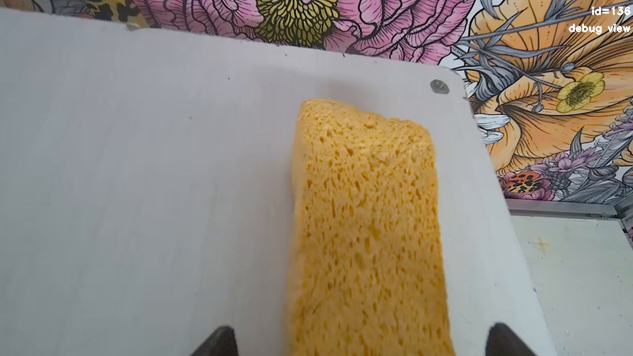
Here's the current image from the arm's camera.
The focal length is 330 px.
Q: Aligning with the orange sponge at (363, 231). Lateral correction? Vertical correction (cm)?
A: 0.1 centimeters to the right, then 2.0 centimeters up.
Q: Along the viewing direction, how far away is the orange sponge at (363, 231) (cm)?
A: Approximately 10.8 centimeters.
